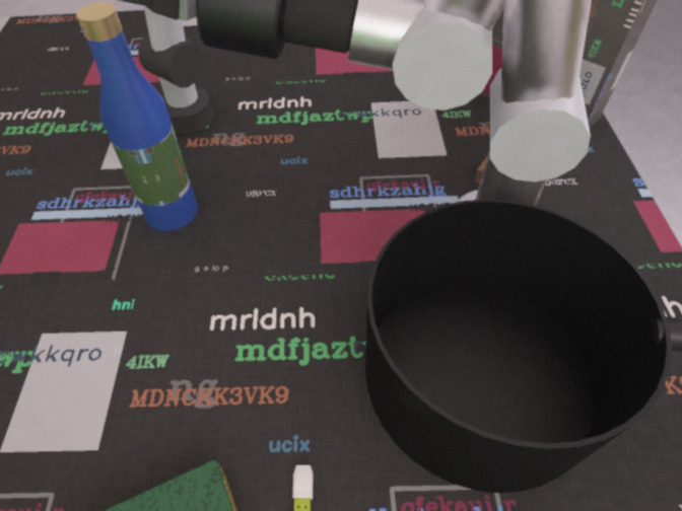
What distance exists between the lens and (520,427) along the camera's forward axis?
42.3 cm

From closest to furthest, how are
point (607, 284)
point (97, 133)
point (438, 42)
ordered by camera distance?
point (438, 42) < point (607, 284) < point (97, 133)

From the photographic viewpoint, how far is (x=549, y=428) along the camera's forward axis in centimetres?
42.3

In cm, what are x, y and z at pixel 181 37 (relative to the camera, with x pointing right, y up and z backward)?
(-18.4, 25.2, -58.0)

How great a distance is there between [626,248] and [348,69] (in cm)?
43.7

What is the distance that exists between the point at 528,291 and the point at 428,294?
90 millimetres

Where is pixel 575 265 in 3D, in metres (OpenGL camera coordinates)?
(0.192, -0.008, -0.433)

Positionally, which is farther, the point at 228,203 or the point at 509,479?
the point at 228,203

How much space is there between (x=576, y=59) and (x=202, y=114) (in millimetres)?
443

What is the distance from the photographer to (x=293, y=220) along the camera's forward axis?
56.6 centimetres

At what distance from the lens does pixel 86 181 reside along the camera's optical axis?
0.605 metres

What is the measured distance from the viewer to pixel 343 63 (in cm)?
75.8

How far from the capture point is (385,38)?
375mm

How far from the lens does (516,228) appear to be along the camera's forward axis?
443 millimetres

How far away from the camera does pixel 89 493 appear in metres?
0.390

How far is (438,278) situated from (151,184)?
29.7cm

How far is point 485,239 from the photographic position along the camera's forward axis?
460mm

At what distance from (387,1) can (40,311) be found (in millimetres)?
426

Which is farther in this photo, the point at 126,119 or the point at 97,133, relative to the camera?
the point at 97,133

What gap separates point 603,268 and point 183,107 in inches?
19.76

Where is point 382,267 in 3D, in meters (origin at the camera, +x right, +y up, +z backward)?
(0.032, -0.009, -0.403)

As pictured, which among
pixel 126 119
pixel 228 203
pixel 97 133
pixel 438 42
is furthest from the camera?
pixel 97 133
